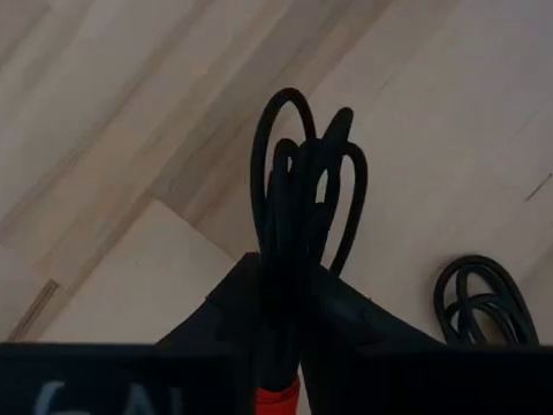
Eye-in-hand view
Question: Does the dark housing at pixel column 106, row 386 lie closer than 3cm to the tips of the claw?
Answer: Nope

